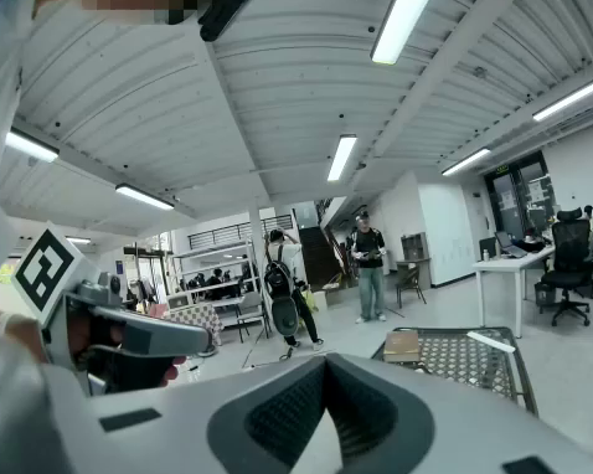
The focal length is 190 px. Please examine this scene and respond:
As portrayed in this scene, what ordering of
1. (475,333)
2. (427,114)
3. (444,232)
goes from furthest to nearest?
(444,232) > (427,114) > (475,333)

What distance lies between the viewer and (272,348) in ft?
8.083

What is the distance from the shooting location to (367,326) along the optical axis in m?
2.422

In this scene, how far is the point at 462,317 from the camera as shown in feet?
5.832

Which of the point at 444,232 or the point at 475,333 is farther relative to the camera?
the point at 444,232

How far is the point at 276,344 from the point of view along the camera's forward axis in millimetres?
2555

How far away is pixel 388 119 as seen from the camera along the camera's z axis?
2.289m

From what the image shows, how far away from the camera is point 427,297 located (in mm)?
2938

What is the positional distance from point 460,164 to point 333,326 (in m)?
3.871

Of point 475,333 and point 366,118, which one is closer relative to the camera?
point 475,333

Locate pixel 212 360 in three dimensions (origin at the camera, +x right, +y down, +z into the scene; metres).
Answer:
(-1.279, 1.735, 2.311)

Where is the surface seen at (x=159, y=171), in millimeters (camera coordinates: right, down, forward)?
(-2131, -1047, 2639)

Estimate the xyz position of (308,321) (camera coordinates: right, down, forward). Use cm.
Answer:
(13.0, 106.6, 220.2)

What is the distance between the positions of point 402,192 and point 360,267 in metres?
2.860

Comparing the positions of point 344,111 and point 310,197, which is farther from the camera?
point 310,197

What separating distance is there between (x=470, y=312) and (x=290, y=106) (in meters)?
3.545

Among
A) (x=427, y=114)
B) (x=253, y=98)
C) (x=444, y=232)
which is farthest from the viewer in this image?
(x=444, y=232)

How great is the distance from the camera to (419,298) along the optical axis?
3001 millimetres

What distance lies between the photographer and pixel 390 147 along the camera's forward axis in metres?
3.023

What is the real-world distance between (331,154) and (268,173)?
47.64 inches

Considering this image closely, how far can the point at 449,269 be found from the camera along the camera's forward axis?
11.033 feet

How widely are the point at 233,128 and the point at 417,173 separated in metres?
3.897

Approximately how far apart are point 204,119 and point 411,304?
4.073 meters
